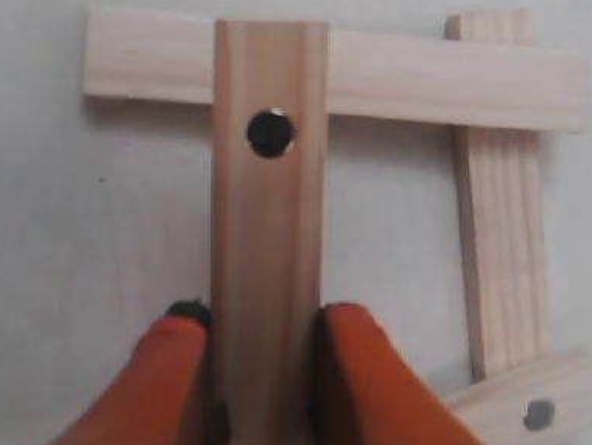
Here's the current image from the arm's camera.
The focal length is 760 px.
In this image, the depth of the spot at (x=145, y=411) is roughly three inches.
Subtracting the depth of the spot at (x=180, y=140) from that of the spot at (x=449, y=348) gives one inch.
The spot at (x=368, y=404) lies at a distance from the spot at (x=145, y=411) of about one inch.
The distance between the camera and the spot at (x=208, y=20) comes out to six inches.
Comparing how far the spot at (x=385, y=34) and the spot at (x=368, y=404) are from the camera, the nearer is the spot at (x=368, y=404).
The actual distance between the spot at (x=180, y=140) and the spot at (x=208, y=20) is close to one inch.
